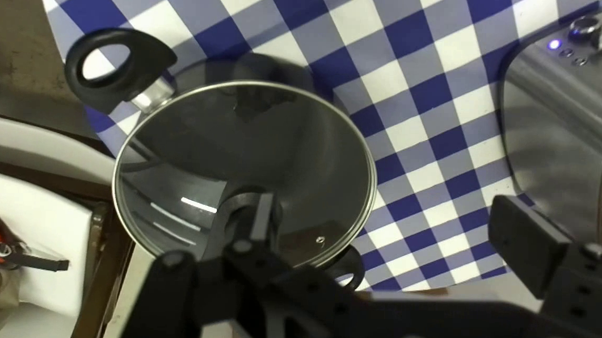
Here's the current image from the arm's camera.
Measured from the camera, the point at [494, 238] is 16 cm away.
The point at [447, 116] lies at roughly 47 cm from the camera.
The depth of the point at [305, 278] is 9 cm.
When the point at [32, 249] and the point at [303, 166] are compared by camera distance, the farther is the point at [32, 249].
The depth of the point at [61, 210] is 69 cm.
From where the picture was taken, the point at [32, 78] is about 113 cm away.
